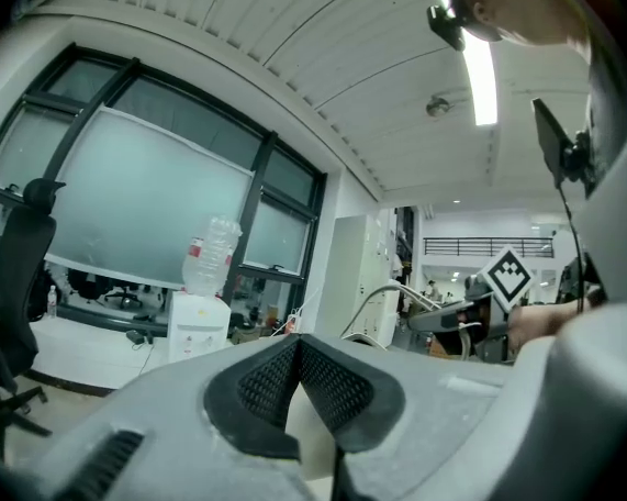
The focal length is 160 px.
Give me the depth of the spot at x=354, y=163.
224.2 centimeters.
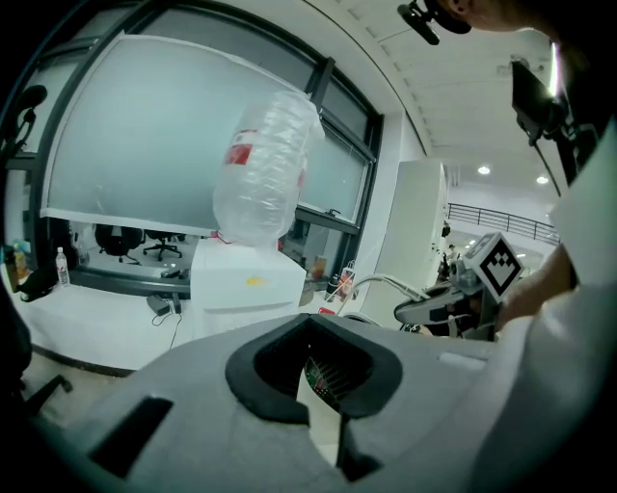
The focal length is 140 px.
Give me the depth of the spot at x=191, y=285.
25.1 centimeters.
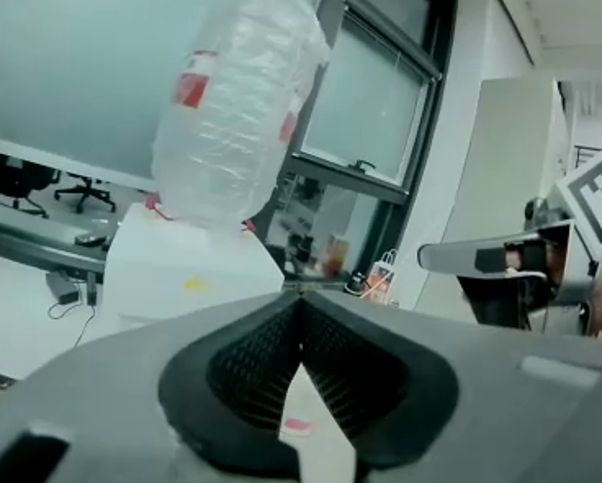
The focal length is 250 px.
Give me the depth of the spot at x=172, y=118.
34.5 centimeters.
